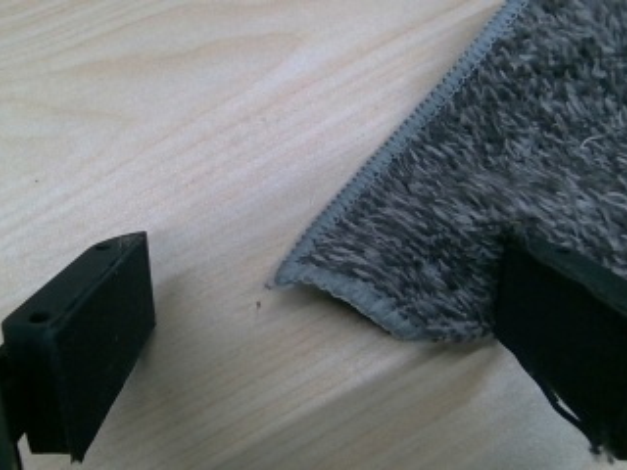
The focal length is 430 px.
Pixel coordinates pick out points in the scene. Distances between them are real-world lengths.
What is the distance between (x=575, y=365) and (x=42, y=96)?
14.4 cm

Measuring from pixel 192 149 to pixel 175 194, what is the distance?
0.046 ft

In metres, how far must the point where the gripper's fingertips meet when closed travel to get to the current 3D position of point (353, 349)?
0.02

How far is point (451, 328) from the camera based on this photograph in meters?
0.09

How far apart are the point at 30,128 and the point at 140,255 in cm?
6.6

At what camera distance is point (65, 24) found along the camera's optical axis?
4.97 inches

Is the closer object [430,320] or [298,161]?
[430,320]

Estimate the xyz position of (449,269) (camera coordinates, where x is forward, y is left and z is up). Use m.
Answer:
(0.096, -0.030, -0.008)

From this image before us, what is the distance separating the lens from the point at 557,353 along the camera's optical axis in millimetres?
78

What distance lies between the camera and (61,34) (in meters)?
0.12

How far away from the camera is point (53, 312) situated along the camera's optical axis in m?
0.06

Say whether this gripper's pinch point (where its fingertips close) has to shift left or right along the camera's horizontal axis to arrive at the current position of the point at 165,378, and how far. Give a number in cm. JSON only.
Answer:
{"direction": "left", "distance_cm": 3.7}

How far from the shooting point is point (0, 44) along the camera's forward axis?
0.402 feet

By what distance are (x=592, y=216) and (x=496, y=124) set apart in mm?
31

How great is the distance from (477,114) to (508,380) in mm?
65

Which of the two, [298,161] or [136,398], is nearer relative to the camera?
[136,398]

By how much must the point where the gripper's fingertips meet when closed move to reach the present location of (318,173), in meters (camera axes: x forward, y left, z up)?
(0.003, 0.001, 0.024)

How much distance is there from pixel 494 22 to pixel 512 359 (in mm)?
88

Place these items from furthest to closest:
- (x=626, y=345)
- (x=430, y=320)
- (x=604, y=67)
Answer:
(x=604, y=67) → (x=430, y=320) → (x=626, y=345)

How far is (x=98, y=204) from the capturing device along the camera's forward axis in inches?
4.31

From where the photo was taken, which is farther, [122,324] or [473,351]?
[473,351]

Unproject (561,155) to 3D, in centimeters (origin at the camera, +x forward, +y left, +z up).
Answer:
(10.8, -6.1, 1.9)

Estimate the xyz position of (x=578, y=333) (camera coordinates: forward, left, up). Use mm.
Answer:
(74, -44, -17)

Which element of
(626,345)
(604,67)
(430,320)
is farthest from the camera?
(604,67)

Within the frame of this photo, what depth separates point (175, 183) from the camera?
0.371 ft

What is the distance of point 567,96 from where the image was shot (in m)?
0.11

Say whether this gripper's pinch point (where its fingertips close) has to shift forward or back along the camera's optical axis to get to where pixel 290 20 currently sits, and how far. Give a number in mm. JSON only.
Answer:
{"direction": "forward", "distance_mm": 19}
